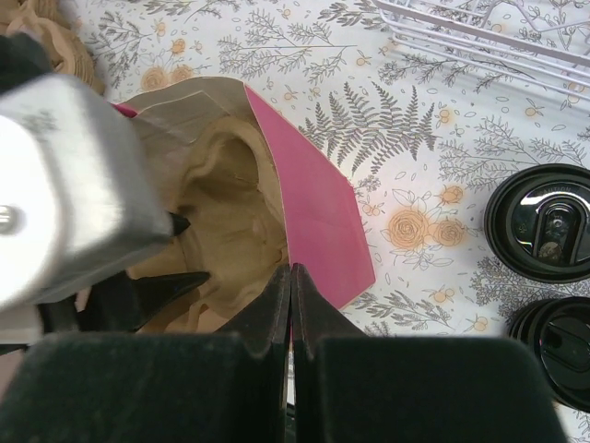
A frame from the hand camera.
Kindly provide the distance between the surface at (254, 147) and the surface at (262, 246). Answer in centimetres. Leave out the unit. 8.1
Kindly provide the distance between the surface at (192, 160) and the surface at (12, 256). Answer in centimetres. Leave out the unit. 15.2
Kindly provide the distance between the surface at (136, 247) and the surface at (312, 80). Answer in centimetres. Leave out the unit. 37.2
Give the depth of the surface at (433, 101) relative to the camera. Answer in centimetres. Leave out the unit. 37.4
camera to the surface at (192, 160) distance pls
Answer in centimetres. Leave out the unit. 21.3
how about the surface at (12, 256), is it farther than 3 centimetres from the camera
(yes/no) Yes.
